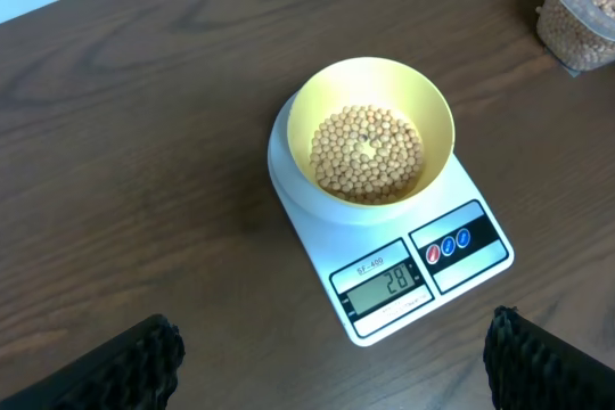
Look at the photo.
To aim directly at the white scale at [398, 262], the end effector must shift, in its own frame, down.
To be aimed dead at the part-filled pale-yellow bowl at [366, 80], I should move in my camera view up.
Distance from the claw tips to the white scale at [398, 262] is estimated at 20.8 cm.
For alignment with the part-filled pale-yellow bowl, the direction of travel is right.
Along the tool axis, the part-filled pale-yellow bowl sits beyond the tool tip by 23.7 cm.
